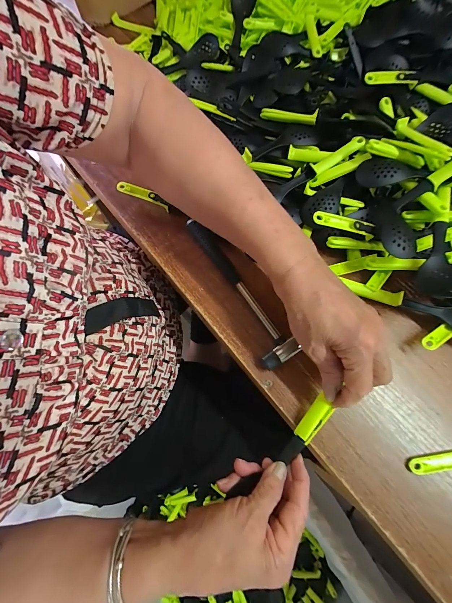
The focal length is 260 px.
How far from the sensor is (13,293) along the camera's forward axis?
0.170 metres

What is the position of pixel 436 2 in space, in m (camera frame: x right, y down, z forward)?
(0.306, -0.436, 0.385)

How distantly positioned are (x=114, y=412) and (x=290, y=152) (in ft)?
1.291

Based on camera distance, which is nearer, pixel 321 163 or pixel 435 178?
pixel 435 178

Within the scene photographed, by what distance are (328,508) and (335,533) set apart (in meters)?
0.036

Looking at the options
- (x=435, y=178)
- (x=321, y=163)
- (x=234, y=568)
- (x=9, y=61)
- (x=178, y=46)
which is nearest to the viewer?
(x=9, y=61)

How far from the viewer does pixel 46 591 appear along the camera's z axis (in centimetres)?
21.8

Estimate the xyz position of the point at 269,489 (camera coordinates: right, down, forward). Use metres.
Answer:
(0.040, 0.171, 0.242)

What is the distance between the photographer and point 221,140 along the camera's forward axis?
0.795 ft

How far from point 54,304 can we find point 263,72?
0.413 metres

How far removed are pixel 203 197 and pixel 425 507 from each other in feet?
1.204

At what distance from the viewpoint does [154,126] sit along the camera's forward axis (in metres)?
0.231

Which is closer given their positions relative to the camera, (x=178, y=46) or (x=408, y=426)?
(x=408, y=426)

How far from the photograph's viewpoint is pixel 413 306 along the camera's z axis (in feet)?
0.994

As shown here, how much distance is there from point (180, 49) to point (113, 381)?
0.494 meters

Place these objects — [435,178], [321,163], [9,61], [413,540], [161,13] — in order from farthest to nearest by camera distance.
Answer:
1. [161,13]
2. [321,163]
3. [435,178]
4. [413,540]
5. [9,61]

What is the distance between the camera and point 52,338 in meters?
0.202

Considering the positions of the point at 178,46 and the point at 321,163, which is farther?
the point at 178,46

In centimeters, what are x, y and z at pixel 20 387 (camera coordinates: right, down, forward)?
(-14.1, 5.9, 18.1)

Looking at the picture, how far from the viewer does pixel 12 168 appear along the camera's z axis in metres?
0.182

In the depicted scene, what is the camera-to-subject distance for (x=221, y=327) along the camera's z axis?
31.0 cm

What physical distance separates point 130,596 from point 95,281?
272 millimetres

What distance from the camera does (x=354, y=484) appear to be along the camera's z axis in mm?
263
